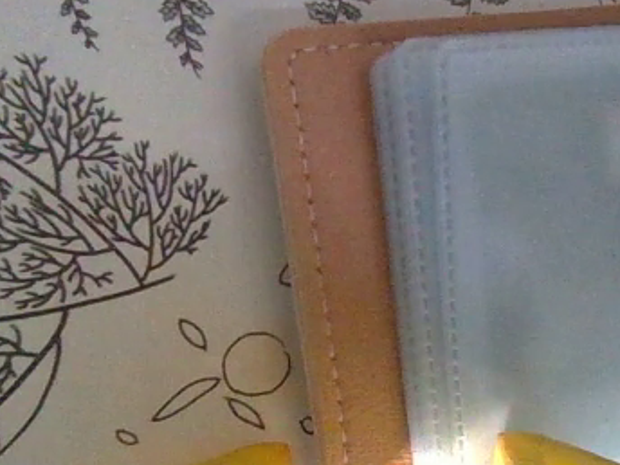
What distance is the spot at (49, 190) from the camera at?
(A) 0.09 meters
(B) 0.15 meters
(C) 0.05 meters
A
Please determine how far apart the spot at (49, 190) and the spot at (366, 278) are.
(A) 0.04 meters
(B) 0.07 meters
A
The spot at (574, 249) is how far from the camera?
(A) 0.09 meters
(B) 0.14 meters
A
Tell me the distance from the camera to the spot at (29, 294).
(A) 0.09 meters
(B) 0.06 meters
A
